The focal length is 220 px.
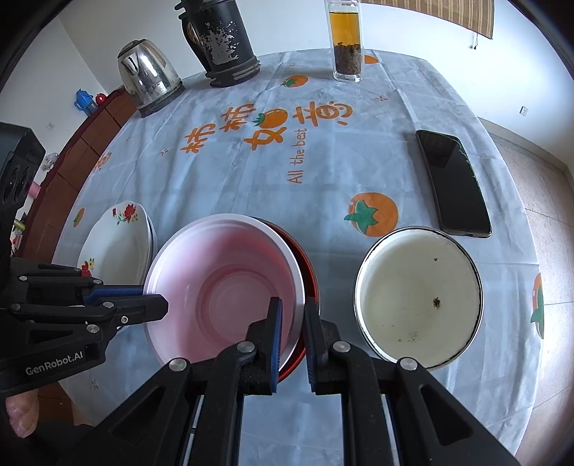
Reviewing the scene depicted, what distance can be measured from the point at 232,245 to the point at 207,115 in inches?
13.59

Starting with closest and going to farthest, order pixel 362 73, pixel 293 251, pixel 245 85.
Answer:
1. pixel 293 251
2. pixel 362 73
3. pixel 245 85

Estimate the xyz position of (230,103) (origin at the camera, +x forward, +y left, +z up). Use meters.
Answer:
(0.360, 0.118, 0.286)

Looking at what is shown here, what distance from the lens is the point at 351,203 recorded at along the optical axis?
22.0cm

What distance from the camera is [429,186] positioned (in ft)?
0.696

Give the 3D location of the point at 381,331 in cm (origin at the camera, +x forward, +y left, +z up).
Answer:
(16.7, -7.9, -7.2)

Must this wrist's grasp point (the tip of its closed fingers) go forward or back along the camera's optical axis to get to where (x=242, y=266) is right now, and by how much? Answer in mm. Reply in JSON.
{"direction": "forward", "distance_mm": 40}

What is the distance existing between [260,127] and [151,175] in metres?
0.204

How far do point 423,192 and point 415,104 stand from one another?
0.208m

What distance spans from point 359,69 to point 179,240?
436 mm

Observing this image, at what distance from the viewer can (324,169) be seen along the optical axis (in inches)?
9.64

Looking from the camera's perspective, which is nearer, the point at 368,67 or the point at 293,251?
the point at 293,251

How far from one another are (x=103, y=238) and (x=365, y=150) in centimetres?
38.4

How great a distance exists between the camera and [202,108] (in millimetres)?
378

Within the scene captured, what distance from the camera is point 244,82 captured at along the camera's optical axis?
401mm

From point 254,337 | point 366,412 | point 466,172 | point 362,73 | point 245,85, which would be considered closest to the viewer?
point 366,412

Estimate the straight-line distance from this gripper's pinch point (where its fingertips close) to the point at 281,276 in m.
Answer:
0.025

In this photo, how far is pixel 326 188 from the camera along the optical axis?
233 millimetres

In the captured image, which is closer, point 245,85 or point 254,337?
point 254,337

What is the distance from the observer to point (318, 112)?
0.295 meters

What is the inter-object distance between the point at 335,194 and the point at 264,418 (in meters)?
0.233

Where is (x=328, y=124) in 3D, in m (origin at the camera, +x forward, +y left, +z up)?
(0.279, -0.056, 0.176)

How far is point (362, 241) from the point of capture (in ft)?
0.663

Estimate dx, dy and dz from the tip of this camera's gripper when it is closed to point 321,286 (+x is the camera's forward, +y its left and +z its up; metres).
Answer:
(0.063, -0.028, 0.001)

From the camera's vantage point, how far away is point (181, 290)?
15.7 cm

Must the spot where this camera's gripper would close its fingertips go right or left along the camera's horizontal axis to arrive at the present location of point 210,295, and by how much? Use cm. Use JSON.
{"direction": "left", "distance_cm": 6.7}

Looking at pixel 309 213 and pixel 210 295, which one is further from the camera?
pixel 309 213
